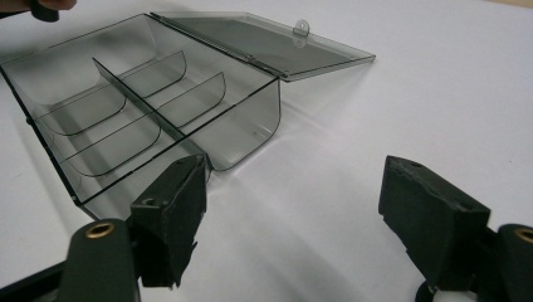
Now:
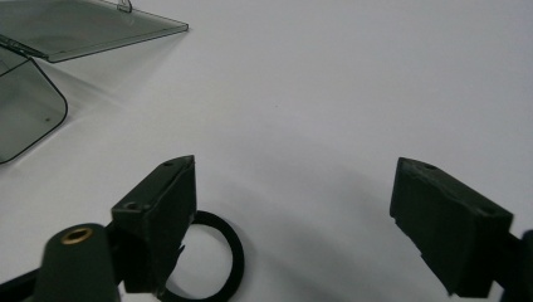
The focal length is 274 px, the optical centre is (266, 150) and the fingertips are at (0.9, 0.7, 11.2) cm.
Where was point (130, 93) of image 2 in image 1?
[328, 117]
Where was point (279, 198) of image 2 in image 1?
out of view
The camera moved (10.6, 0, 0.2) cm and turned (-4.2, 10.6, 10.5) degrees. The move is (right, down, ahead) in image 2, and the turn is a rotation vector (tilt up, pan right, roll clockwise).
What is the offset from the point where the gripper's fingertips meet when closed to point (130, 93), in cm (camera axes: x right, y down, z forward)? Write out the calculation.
Match in image 1: (328, 117)
Lens distortion: small
Corrected for the turn = (328, 117) rotated by (4.2, -10.6, -10.5) degrees = (268, 91)
Disparity in x = 268 - 130 = 138 px
Pixels from centre = 268 - 266 = 2 px
Depth = (focal length * move right - pixels from centre * move ahead) / disparity = (274 * 10.6 - 2 * 0.2) / 138 = (2904.4 - 0.4) / 138 = 2904 / 138 = 21.0 cm
Right of the camera = (x - centre x) * depth / focal length = (130 - 266) * 21.0 / 274 = -10.4 cm
Down from the camera = (y - centre y) * depth / focal length = (93 - 150) * 21.0 / 274 = -4.4 cm
Offset = (right, down, depth) - fingertips = (-10.4, -4.4, 21.0) - (0.9, 0.7, 11.2) = (-11.3, -5.1, 9.8) cm
Between the fingers? no
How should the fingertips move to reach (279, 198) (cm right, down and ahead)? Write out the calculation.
Match in image 1: out of view, so can't triangulate
Depth: about 14.5 cm
Right of the camera = (x - centre x) * depth / focal length = (279 - 266) * 14.5 / 274 = 0.7 cm
Down from the camera = (y - centre y) * depth / focal length = (198 - 150) * 14.5 / 274 = 2.5 cm
Offset = (right, down, depth) - fingertips = (0.7, 2.5, 14.5) - (0.9, 0.7, 11.2) = (-0.2, 1.8, 3.3) cm
Between the fingers? no
